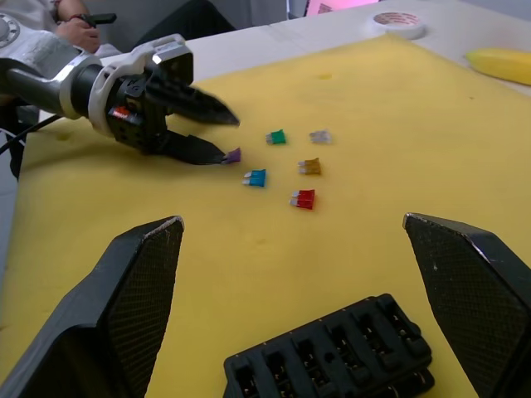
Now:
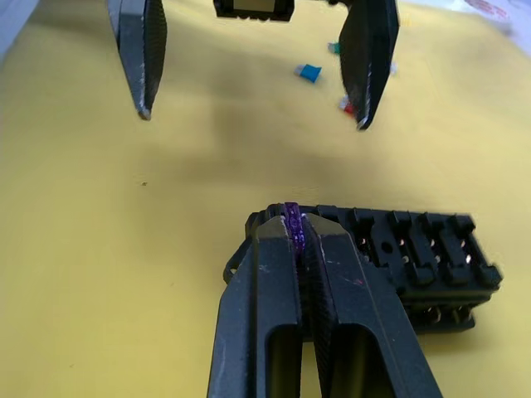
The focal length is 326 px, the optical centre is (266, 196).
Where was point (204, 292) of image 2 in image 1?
out of view
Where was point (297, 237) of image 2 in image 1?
on the gripper
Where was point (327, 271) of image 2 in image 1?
on the gripper
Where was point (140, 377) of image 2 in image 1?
out of view
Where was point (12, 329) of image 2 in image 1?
out of view
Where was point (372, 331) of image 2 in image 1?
on the gripper
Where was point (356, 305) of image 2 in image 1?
on the gripper
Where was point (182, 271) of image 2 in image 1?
out of view
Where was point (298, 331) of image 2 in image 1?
on the gripper
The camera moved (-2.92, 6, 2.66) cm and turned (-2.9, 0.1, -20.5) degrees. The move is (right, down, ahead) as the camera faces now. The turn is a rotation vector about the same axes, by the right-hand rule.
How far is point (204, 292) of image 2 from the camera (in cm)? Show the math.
Match in image 1: out of view, so can't triangulate
Depth ≈ 11.6 cm
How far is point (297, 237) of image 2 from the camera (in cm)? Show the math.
Match in image 1: it moves with the camera, so can't triangulate
Depth ≈ 9.4 cm
